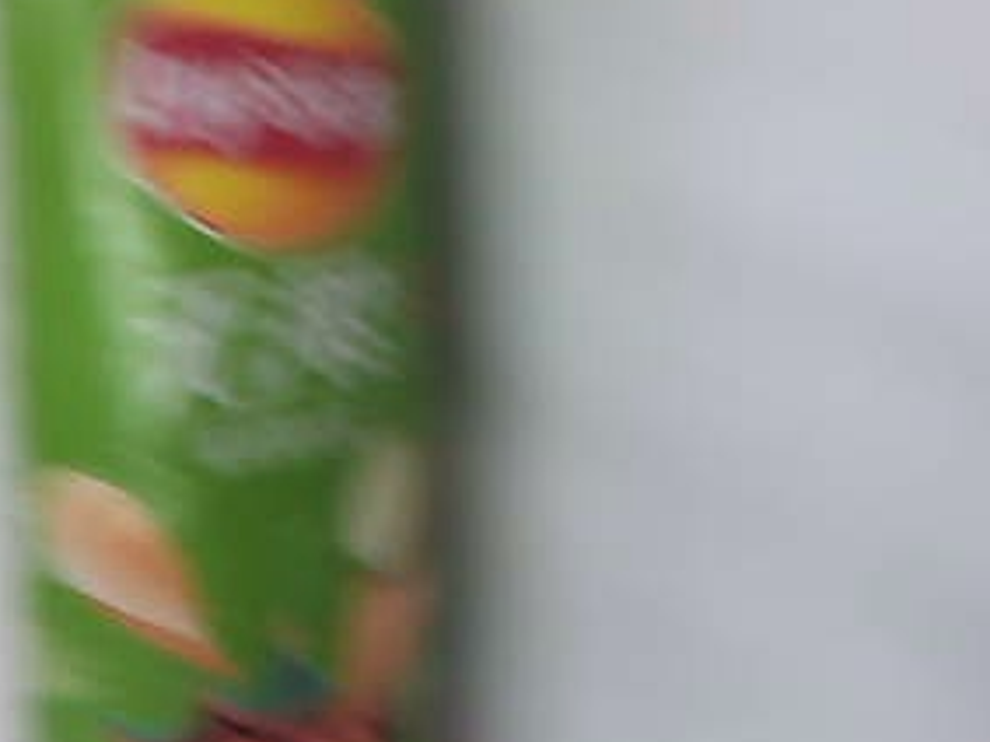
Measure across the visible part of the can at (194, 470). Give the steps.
Physical span ~ 6.3 cm
Opposite edges: (18, 482), (434, 454)
Span in the image = sqrt((434 - 18)**2 + (482 - 454)**2) = 417 px
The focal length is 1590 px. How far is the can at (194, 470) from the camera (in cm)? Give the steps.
Depth = focal length * physical span / span in the image = 1590 * 6.3 / 417 = 24.0 cm
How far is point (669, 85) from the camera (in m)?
0.265
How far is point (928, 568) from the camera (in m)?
0.255
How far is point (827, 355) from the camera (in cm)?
25.9
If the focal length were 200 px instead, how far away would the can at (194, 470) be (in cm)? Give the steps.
Depth = focal length * physical span / span in the image = 200 * 6.3 / 417 = 3.0 cm
